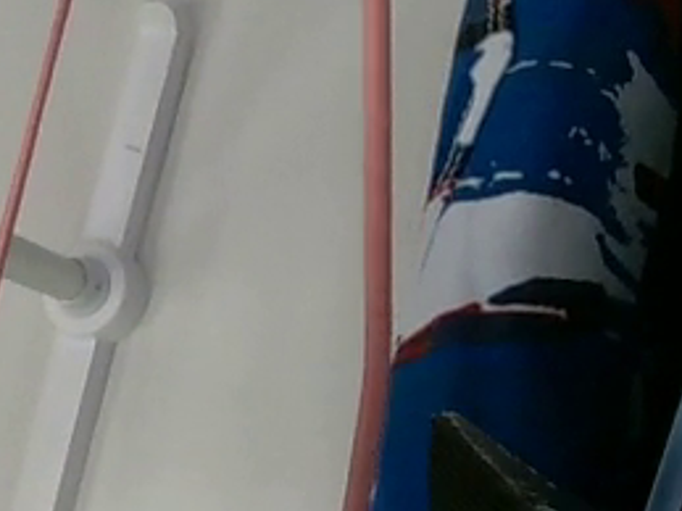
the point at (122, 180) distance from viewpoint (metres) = 0.608
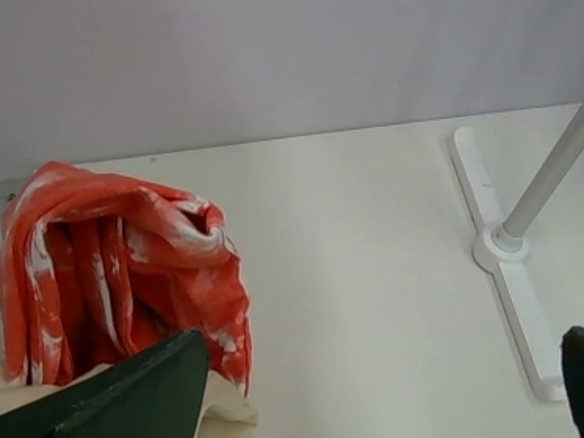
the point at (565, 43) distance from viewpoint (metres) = 0.759
